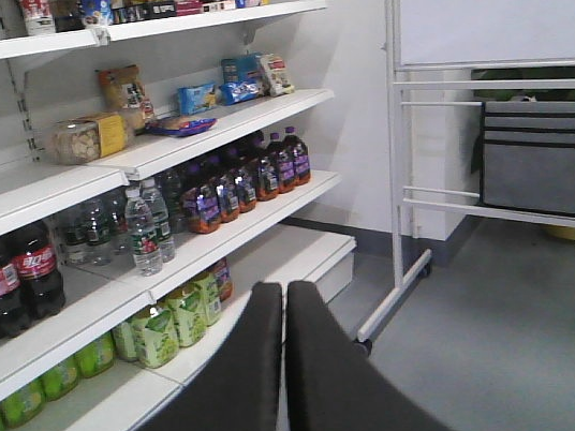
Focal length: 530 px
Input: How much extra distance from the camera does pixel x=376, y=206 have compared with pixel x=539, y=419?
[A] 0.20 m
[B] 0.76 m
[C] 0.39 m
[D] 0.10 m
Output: [B] 0.76 m
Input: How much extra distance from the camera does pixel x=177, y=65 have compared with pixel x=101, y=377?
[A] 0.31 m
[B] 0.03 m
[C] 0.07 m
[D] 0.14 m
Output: [A] 0.31 m
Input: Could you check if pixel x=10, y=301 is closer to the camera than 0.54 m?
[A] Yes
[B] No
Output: [B] No
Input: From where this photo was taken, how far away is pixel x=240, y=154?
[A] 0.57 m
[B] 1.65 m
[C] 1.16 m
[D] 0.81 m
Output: [B] 1.65 m
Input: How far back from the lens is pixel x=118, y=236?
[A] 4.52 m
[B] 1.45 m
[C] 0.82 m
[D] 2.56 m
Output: [B] 1.45 m
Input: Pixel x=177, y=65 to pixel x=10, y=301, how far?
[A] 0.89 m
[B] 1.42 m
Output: [A] 0.89 m
